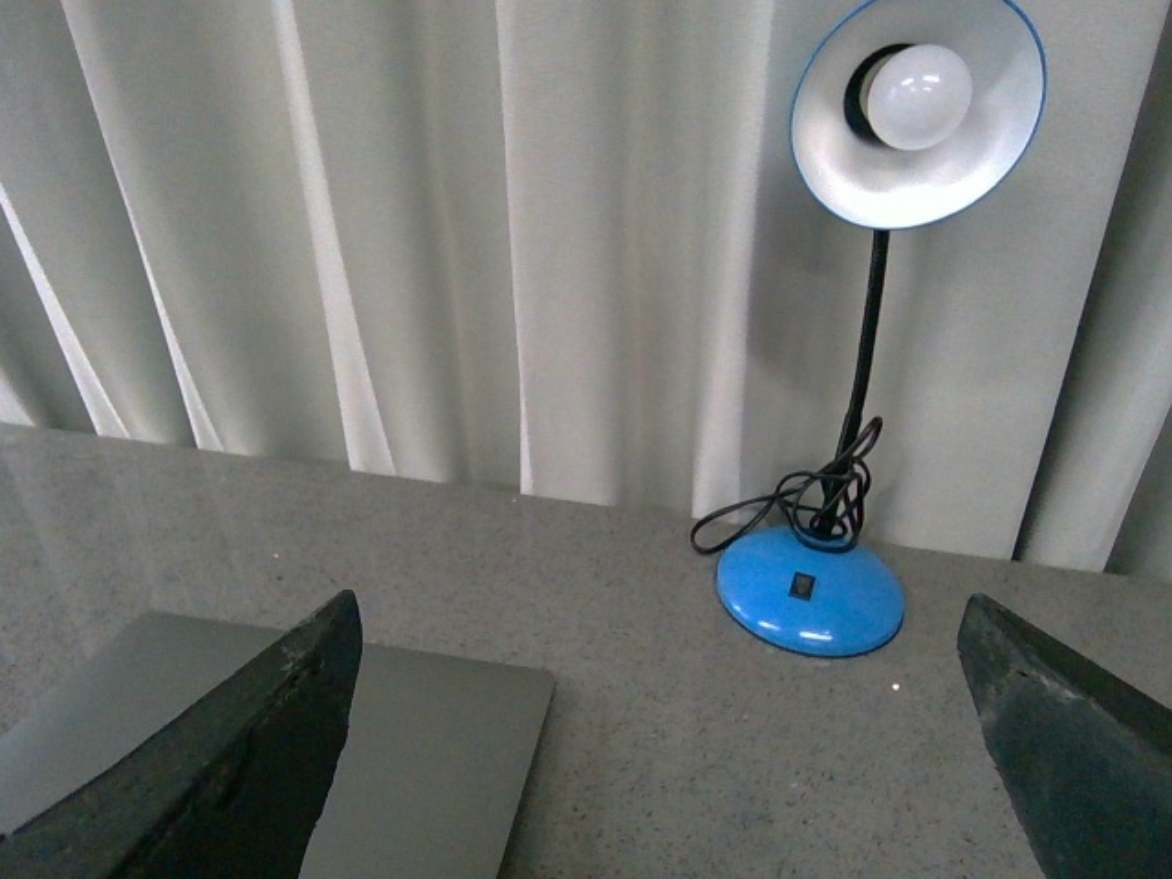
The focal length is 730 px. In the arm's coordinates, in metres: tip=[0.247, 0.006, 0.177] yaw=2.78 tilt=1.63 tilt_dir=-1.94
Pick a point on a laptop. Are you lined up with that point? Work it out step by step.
Laptop: pixel (449, 735)
Where the gripper would land if lowered vertically: below the picture
Gap right in the picture ≈ -0.095 m
Gap up in the picture ≈ 0.231 m
Picture right, in the arm's axes = (cos(yaw), sin(yaw)) = (cos(2.78), sin(2.78)) = (-0.935, 0.354)
Picture up, in the arm's axes = (-sin(yaw), cos(yaw)) = (-0.354, -0.935)
Move = gap right × picture right + gap up × picture up = -0.095 × (-0.935, 0.354) + 0.231 × (-0.354, -0.935) = (0.007, -0.250) m
New position = tip + move = (0.247, 0.006) + (0.007, -0.250) = (0.254, -0.244) m
Length of the move = √(0.007² + (-0.250)²) = 0.250 m
Lined up (within 0.02 m)? 0.250 ≥ 0.02, so no
